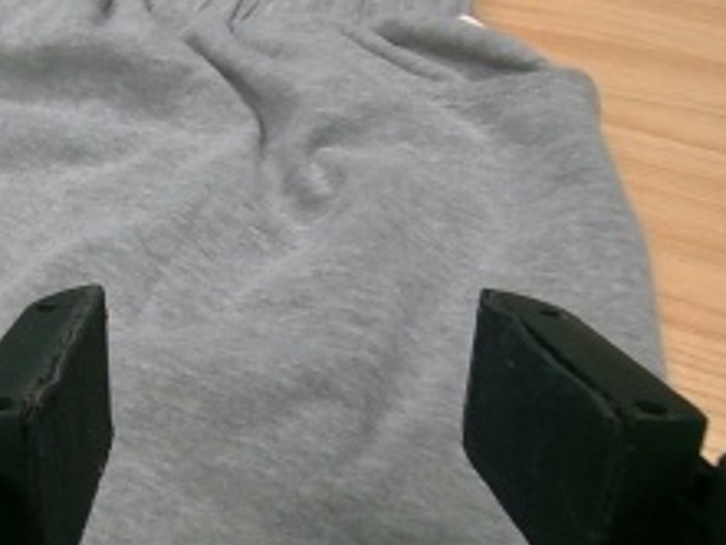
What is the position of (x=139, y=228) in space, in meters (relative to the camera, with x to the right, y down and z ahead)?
(-0.067, -0.014, 0.207)

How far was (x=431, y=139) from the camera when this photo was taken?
228 mm

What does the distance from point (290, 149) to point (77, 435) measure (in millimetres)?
154

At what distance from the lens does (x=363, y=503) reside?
0.159 metres

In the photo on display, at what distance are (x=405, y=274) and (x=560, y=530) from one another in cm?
11.4

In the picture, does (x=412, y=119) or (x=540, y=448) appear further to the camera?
(x=412, y=119)

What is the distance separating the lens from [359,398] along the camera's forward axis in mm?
172

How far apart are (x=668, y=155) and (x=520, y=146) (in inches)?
2.00

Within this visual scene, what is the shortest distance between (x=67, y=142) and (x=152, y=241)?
5.9cm

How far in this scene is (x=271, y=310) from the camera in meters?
0.189

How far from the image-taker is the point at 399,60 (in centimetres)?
24.7

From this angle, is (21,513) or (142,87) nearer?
(21,513)

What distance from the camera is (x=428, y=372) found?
180mm

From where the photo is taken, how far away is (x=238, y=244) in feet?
0.680

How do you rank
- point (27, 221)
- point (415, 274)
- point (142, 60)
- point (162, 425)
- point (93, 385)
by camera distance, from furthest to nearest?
point (142, 60)
point (27, 221)
point (415, 274)
point (162, 425)
point (93, 385)

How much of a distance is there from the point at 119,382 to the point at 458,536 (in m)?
0.090

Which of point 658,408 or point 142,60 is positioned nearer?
point 658,408

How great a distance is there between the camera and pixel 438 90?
241 millimetres

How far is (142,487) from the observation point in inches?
6.33

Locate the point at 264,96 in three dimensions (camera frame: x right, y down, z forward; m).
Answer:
(-0.033, -0.057, 0.234)

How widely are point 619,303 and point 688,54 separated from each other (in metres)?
0.132

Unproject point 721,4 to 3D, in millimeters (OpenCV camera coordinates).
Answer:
(129, -98, 299)

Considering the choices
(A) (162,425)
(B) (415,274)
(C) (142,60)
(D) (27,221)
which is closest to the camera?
(A) (162,425)
